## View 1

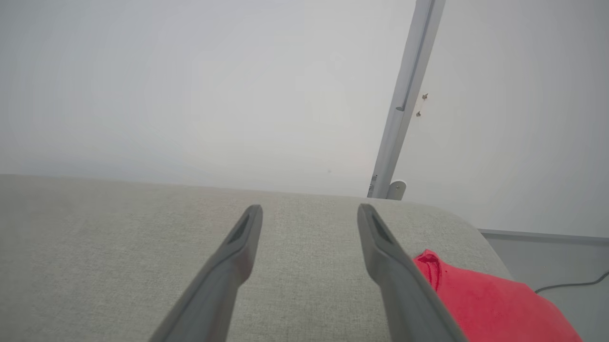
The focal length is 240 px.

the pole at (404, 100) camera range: 52 centimetres
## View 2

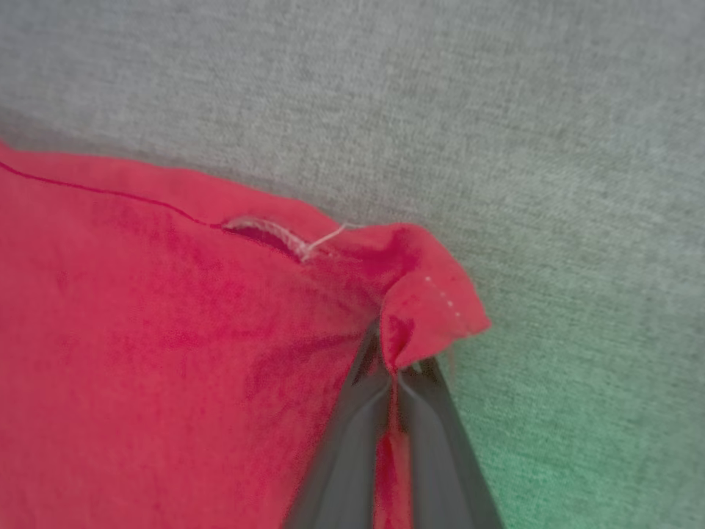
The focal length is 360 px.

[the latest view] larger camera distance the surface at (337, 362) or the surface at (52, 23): The surface at (52, 23)
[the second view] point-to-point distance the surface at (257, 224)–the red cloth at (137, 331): 4 centimetres
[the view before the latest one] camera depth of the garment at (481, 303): 22 centimetres
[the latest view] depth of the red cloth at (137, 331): 10 centimetres
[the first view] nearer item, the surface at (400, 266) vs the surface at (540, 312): The surface at (400, 266)
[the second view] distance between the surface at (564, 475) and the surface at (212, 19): 15 centimetres
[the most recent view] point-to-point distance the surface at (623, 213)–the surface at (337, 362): 8 centimetres
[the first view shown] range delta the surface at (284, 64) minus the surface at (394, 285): 37 centimetres
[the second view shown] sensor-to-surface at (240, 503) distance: 9 centimetres
